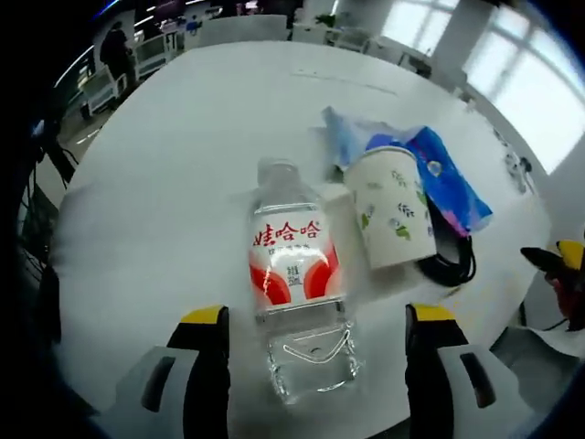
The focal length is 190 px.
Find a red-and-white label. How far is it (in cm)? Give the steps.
Position in the image: (295, 270)
Edges: (250, 264), (335, 252)
Apparent size = √((335 - 250)² + (264 - 252)²) = 86 px
Actual size ≈ 4.3 cm
Depth = focal length · actual size / apparent size = 190 · 4.3 / 86 = 9.5 cm
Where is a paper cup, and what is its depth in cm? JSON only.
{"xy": [382, 180], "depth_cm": 12.6}
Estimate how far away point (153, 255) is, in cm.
12.4
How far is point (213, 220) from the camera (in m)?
0.151
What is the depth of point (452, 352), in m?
0.048
